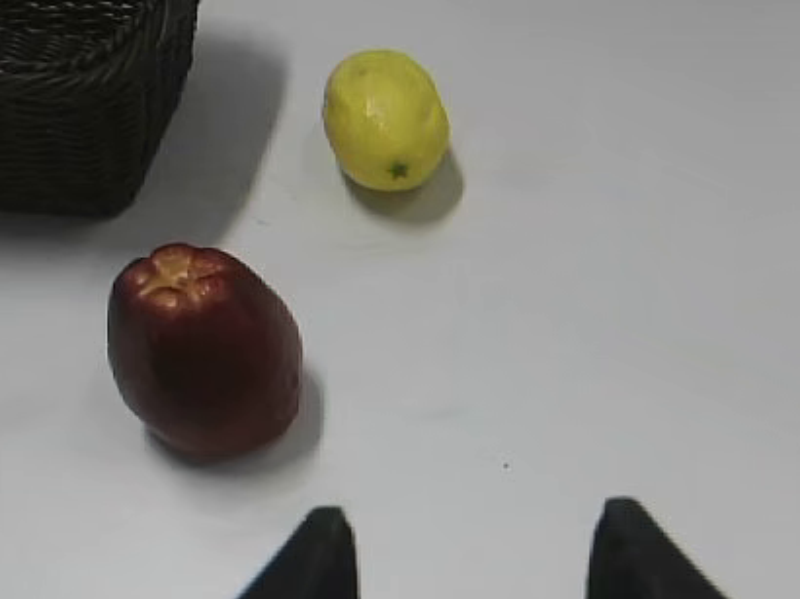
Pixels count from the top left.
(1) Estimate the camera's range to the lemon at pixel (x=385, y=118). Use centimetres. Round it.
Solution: 41
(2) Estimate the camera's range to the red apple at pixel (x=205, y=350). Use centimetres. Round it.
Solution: 32
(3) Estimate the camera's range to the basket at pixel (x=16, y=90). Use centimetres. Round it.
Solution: 37
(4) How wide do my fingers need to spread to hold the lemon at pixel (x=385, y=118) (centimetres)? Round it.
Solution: 5
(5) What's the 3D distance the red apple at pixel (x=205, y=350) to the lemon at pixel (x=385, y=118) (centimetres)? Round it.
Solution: 15
